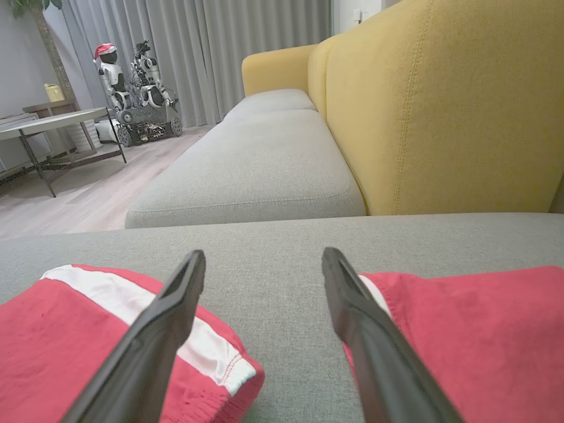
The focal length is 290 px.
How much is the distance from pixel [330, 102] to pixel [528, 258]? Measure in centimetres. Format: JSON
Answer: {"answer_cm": 108.2}
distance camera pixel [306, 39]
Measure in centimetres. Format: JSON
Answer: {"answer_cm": 335.4}
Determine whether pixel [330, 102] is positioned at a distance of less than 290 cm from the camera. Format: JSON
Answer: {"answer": true}
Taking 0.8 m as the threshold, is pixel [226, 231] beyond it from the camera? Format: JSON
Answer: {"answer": false}
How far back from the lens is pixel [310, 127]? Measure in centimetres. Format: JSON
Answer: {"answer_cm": 109.8}
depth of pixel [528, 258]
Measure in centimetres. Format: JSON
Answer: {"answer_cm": 31.4}
